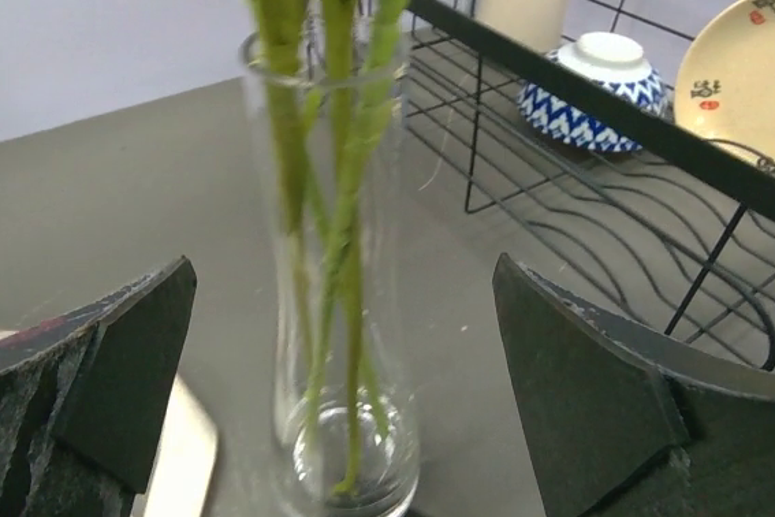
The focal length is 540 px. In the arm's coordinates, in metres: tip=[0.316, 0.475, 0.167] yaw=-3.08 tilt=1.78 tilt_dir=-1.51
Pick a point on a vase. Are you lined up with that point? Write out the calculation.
Vase: pixel (345, 461)
Where the gripper would land if lowered vertically: (344, 271)
Gap right in the image ≈ 0.000 m
Gap up in the image ≈ -0.001 m
Image right, in the arm's axes = (cos(yaw), sin(yaw)) = (cos(-3.08), sin(-3.08)) = (-0.998, -0.062)
Image up, in the arm's axes = (-sin(yaw), cos(yaw)) = (0.062, -0.998)
Move = gap right × image right + gap up × image up = 0.000 × (-0.998, -0.062) + (-0.001) × (0.062, -0.998) = (0.000, 0.001) m
Goal = tip + move = (0.316, 0.475) + (0.000, 0.001) = (0.316, 0.476) m
Distance to move = √(0.000² + 0.001²) = 0.001 m
Lined up (within 0.02 m)? 0.001 < 0.02, so yes
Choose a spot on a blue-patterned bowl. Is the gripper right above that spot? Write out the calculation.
Blue-patterned bowl: pixel (608, 58)
Where the gripper would land if lowered vertically: (344, 271)
Gap right in the image ≈ 0.193 m
Gap up in the image ≈ 0.268 m
Image right, in the arm's axes = (cos(yaw), sin(yaw)) = (cos(-3.08), sin(-3.08)) = (-0.998, -0.062)
Image up, in the arm's axes = (-sin(yaw), cos(yaw)) = (0.062, -0.998)
Move = gap right × image right + gap up × image up = 0.193 × (-0.998, -0.062) + 0.268 × (0.062, -0.998) = (-0.176, -0.279) m
Goal = tip + move = (0.316, 0.475) + (-0.176, -0.279) = (0.140, 0.196) m
Distance to move = √((-0.176)² + (-0.279)²) = 0.330 m
Lined up (within 0.02 m)? 0.330 ≥ 0.02, so no
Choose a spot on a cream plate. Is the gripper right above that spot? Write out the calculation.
Cream plate: pixel (736, 78)
Where the gripper would land if lowered vertically: (344, 271)
Gap right in the image ≈ 0.287 m
Gap up in the image ≈ 0.257 m
Image right, in the arm's axes = (cos(yaw), sin(yaw)) = (cos(-3.08), sin(-3.08)) = (-0.998, -0.062)
Image up, in the arm's axes = (-sin(yaw), cos(yaw)) = (0.062, -0.998)
Move = gap right × image right + gap up × image up = 0.287 × (-0.998, -0.062) + 0.257 × (0.062, -0.998) = (-0.270, -0.274) m
Goal = tip + move = (0.316, 0.475) + (-0.270, -0.274) = (0.046, 0.201) m
Distance to move = √((-0.270)² + (-0.274)²) = 0.385 m
Lined up (within 0.02 m)? 0.385 ≥ 0.02, so no
